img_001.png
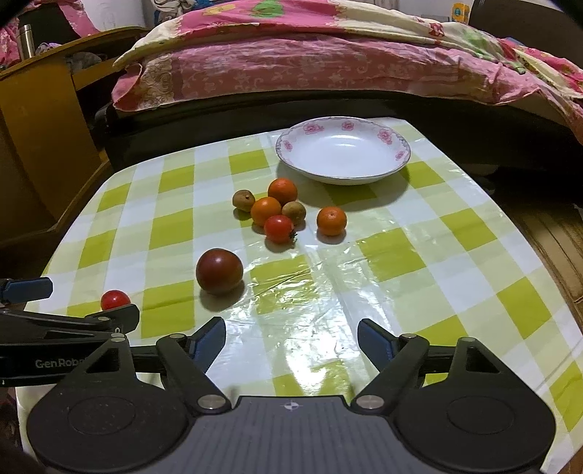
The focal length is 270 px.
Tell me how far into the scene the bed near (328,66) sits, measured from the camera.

377mm.

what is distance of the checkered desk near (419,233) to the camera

About 267mm from the camera.

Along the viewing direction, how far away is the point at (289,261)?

258mm or so.

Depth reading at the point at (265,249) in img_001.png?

270mm from the camera.

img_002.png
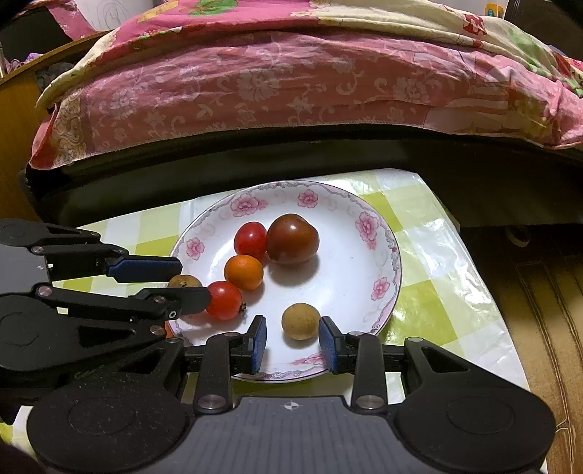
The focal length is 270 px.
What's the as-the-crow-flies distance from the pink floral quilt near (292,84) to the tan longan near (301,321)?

Looks like 224mm.

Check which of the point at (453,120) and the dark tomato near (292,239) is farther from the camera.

The point at (453,120) is further.

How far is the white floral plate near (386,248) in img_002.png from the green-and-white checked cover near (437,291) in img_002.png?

Around 58mm.

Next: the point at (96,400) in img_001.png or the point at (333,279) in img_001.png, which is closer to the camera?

the point at (96,400) in img_001.png

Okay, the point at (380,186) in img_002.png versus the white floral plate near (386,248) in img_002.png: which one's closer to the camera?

It's the white floral plate near (386,248) in img_002.png.

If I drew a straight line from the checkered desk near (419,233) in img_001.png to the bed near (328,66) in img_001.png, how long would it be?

About 330mm apart.

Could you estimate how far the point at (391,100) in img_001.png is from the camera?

Roughly 418mm from the viewpoint.

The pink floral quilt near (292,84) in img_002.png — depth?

232mm.

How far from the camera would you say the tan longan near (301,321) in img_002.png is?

About 159mm.

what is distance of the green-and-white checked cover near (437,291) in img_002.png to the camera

The green-and-white checked cover near (437,291) in img_002.png sits about 194mm away.

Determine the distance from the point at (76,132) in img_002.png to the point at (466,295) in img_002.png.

Around 477mm.

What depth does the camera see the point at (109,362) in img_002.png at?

76mm, roughly.

